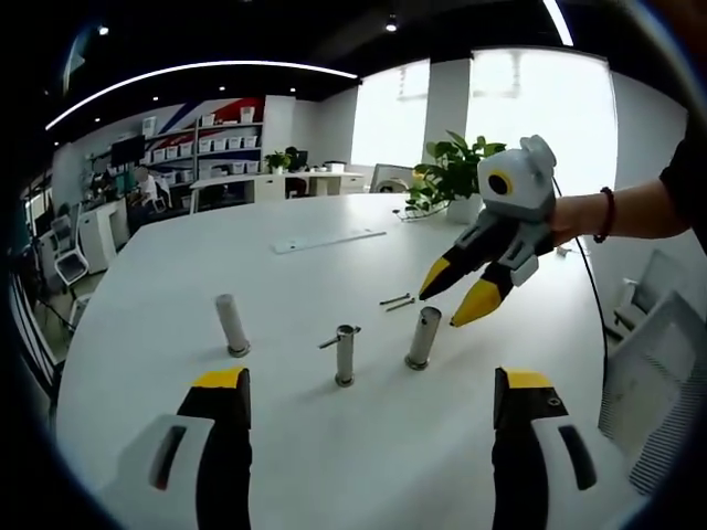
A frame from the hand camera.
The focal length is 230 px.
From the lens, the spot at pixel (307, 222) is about 65.9 centimetres away.
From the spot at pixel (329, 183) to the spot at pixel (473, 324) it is 350.5 centimetres.
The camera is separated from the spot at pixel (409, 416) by 16.7 centimetres.
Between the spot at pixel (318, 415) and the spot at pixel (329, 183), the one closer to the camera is the spot at pixel (318, 415).
